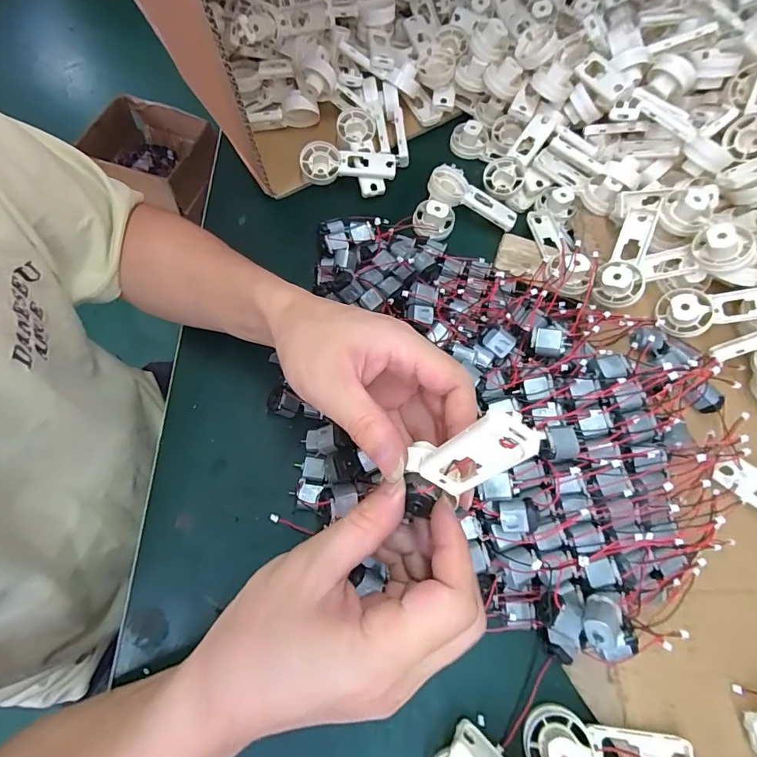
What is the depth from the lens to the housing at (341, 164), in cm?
43.6
